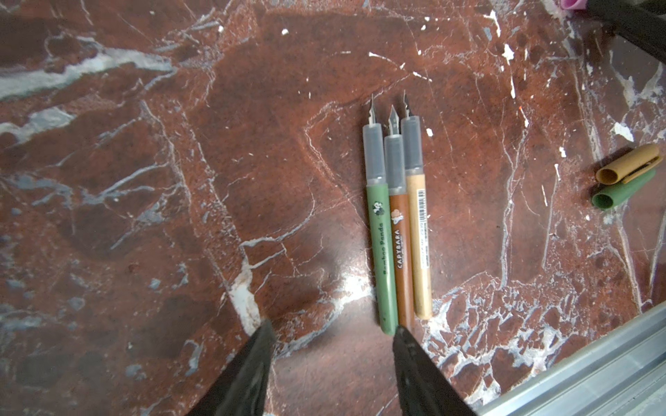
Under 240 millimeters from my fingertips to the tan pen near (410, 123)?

Yes

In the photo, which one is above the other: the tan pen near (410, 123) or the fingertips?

The tan pen near (410, 123)

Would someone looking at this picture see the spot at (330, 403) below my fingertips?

Yes

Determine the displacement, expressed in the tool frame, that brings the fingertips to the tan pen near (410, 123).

Right by 46 millimeters, up by 68 millimeters and forward by 76 millimeters

